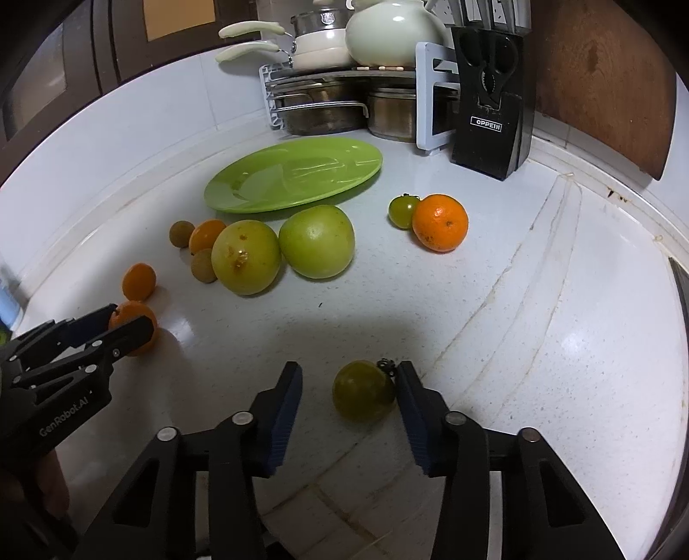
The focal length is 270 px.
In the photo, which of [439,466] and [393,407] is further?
[393,407]

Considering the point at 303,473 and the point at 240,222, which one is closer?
the point at 303,473

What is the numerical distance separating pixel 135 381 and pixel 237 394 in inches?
3.53

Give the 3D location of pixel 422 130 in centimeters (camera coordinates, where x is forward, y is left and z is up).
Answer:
(29.1, -9.7, 21.6)

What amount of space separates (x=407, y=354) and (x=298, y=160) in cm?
31.3

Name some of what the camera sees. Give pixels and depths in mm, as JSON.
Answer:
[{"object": "small green tomato", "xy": [364, 396], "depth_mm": 104}]

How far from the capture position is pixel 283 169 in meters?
0.319

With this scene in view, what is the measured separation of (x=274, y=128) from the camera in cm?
52.6

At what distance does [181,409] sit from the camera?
125 millimetres

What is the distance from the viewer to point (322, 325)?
159mm

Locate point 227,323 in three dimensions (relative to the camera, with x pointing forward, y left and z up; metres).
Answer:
(0.165, 0.082, -0.019)

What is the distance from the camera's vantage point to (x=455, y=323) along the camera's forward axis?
0.151m

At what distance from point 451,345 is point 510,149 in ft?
0.885

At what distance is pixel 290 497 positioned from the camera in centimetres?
9.5

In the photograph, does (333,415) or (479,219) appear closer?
(333,415)

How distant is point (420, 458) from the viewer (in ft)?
0.227

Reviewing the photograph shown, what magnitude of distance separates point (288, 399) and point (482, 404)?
3.82 inches

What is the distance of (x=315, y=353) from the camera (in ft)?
0.481
